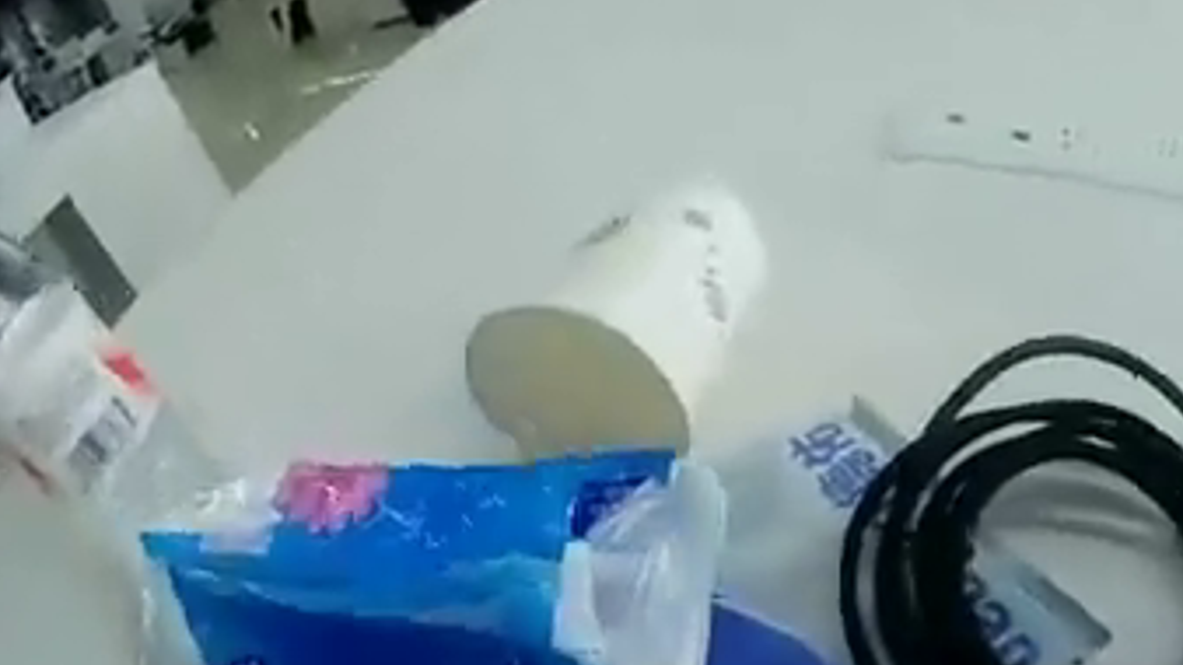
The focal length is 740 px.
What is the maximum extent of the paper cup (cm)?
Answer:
It comes to about 9.4 cm.
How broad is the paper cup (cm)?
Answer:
About 5.1 cm across.
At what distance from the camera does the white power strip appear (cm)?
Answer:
29.1 cm from the camera.
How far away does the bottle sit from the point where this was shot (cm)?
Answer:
Looks like 16.7 cm.
